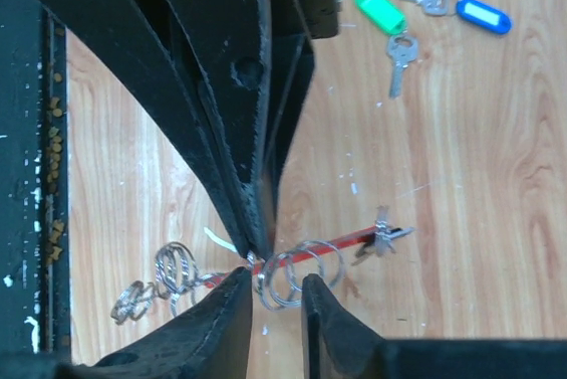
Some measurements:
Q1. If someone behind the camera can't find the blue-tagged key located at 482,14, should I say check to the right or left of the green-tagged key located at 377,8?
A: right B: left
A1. A

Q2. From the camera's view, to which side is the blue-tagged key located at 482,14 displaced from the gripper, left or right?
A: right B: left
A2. A

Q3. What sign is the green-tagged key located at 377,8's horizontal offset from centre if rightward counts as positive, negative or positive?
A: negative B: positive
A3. B

